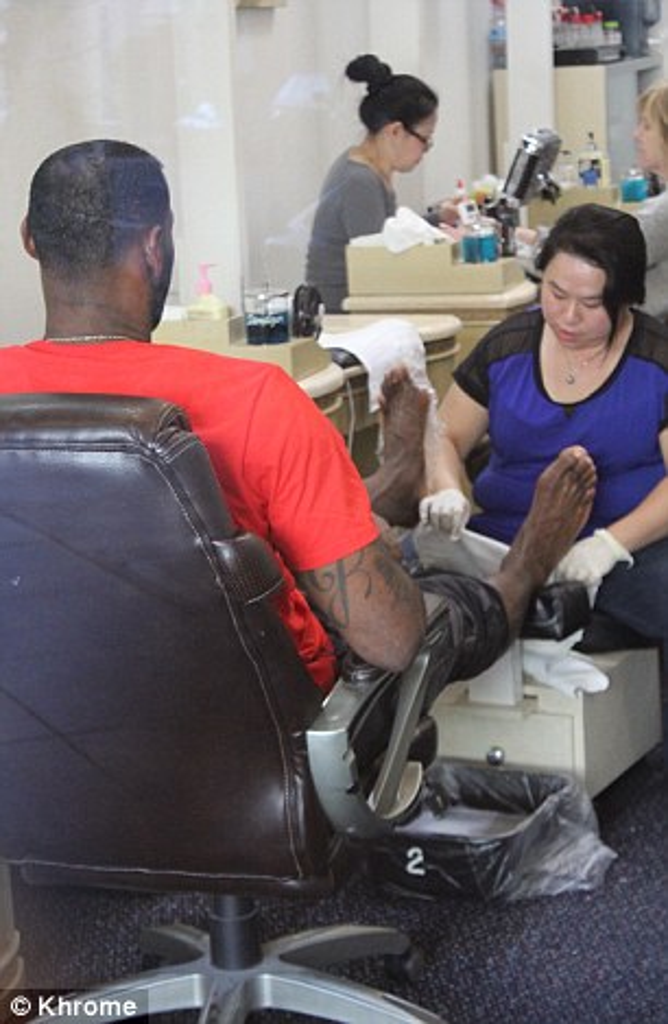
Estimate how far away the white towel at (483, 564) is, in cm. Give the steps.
Edge pixels: (415, 531), (608, 686)
True size: about 40.7 cm
Apparent size = sqrt((608 - 415)^2 + (686 - 531)^2) = 248 px
Focal length: about 1650 px
Depth = focal length * true size / apparent size = 1650 * 40.7 / 248 = 270.8 cm
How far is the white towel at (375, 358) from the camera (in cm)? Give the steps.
Edge pixels: (324, 348), (417, 328)
True size: about 19.7 cm
Apparent size = sqrt((417 - 324)^2 + (348 - 328)^2) = 95 px
Depth = focal length * true size / apparent size = 1650 * 19.7 / 95 = 342.2 cm
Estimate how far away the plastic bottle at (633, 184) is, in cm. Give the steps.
Edge pixels: (633, 168), (633, 204)
True size: about 10.7 cm
Apparent size = 204 - 168 = 36 px
Depth = focal length * true size / apparent size = 1650 * 10.7 / 36 = 490.4 cm
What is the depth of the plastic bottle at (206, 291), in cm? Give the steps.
Edge pixels: (209, 264), (209, 319)
True size: about 10.4 cm
Apparent size = 319 - 264 = 55 px
Depth = focal length * true size / apparent size = 1650 * 10.4 / 55 = 312.0 cm
